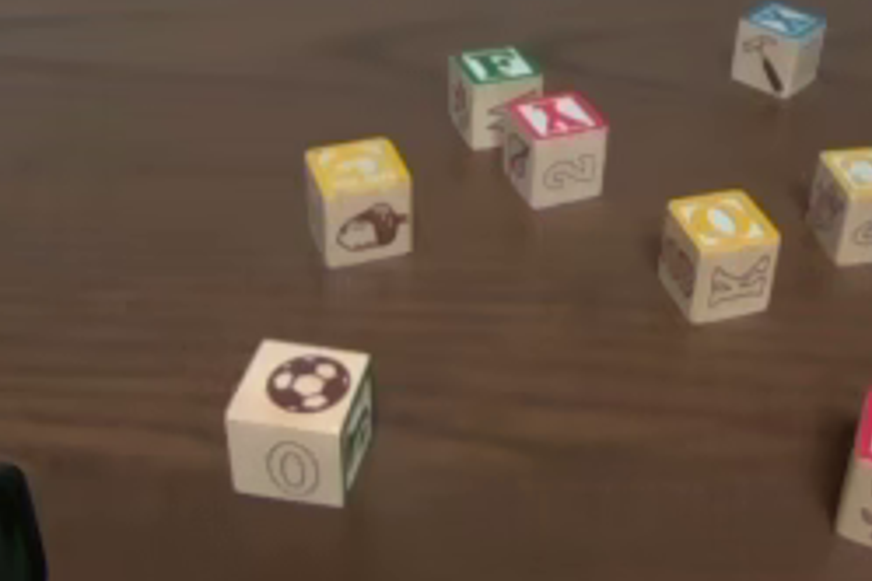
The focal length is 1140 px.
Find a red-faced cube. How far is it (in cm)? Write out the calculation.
Position in the image: (555, 124)
Opposite edges: (556, 92), (556, 204)
Size in pixels = 204 - 92 = 112 px
Physical size ~ 4.3 cm
Depth = focal length * physical size / size in pixels = 1140 * 4.3 / 112 = 43.8 cm
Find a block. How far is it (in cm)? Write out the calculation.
Position in the image: (299, 418)
Opposite edges: (289, 497), (310, 348)
Size in pixels = sqrt((310 - 289)**2 + (497 - 348)**2) = 150 px
Physical size ~ 3.9 cm
Depth = focal length * physical size / size in pixels = 1140 * 3.9 / 150 = 29.6 cm
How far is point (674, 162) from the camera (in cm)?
46.2
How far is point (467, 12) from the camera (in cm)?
57.3
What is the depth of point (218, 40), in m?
0.529
